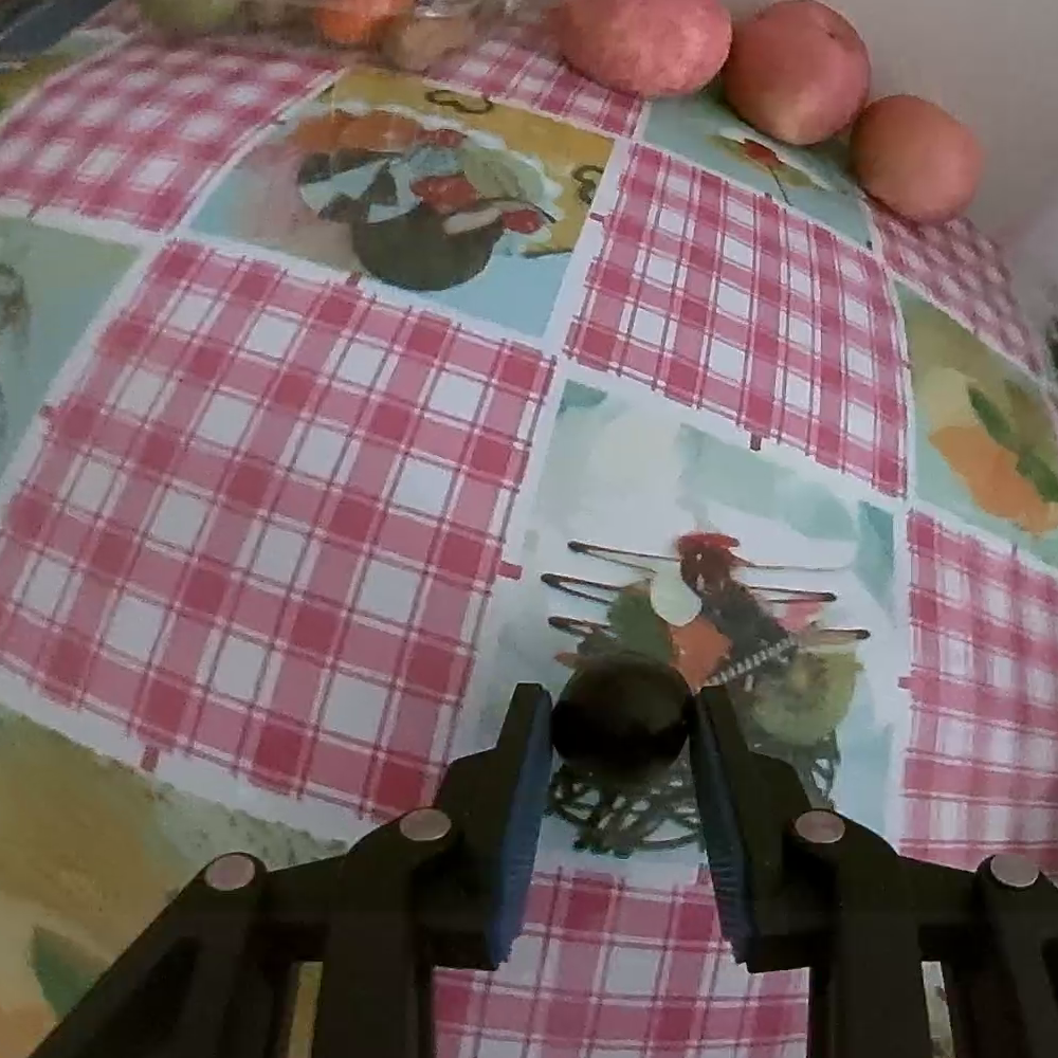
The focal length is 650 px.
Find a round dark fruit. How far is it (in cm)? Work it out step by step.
Location: (616, 724)
Edge pixels: (552, 718), (686, 725)
Size in the image = √((686 − 552)² + (725 − 718)²) = 134 px
Actual size ≈ 2.5 cm
Depth = focal length × actual size ÷ size in the image = 650 × 2.5 ÷ 134 = 12.1 cm
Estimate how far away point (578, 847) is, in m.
0.130
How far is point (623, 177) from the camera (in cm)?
21.6
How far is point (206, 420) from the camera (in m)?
0.133
